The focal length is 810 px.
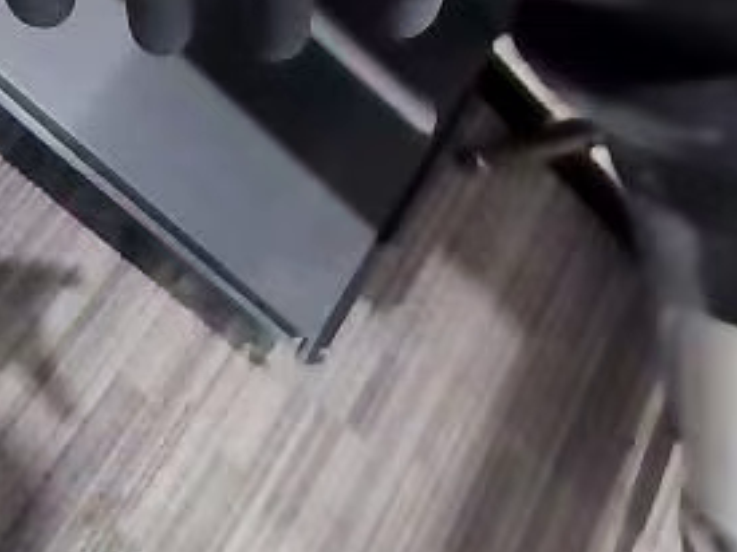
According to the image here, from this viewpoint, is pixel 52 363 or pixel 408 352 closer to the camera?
pixel 52 363

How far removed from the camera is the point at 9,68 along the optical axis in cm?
48.3

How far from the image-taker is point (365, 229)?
0.613 meters

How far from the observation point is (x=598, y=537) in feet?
2.953

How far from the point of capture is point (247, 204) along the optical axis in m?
0.561

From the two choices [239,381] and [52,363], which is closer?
[52,363]

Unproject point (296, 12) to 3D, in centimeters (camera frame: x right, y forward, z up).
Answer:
(-1.5, 16.2, 5.4)

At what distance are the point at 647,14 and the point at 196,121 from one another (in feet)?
1.663

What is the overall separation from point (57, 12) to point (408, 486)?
0.683 m

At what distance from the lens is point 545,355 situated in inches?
35.14

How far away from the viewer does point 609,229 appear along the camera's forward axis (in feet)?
3.181

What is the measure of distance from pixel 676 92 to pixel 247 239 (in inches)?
19.59

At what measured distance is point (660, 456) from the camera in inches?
38.00

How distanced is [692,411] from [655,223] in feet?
0.101

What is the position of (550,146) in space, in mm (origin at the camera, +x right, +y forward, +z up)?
(163, 770, 120)

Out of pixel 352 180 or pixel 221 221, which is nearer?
pixel 221 221

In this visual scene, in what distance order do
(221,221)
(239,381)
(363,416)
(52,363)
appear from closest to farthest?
(221,221) < (52,363) < (239,381) < (363,416)

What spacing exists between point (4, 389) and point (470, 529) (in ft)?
1.498

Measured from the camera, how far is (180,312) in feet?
2.198

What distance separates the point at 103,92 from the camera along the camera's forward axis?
20.20 inches

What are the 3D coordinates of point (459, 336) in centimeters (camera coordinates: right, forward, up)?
(8.7, 83.3, -5.9)

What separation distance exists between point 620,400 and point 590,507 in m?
0.122

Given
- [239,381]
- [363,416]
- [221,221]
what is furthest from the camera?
[363,416]
